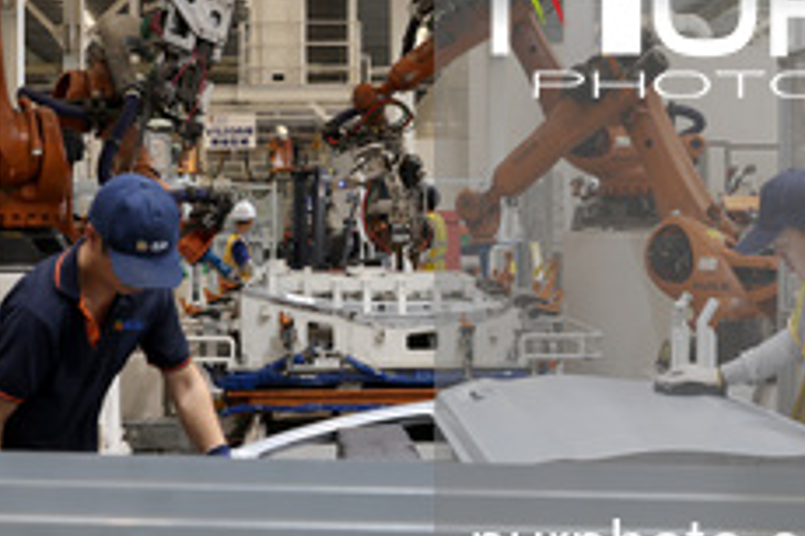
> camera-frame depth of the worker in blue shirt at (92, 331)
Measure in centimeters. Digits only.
399
